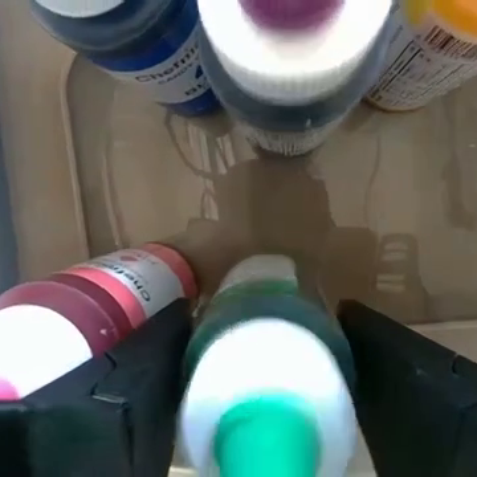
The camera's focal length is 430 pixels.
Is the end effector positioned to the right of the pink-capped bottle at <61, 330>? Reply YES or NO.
YES.
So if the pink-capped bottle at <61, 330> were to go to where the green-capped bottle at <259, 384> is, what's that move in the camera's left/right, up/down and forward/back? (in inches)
1.5 right, 0.1 down, 1.1 back
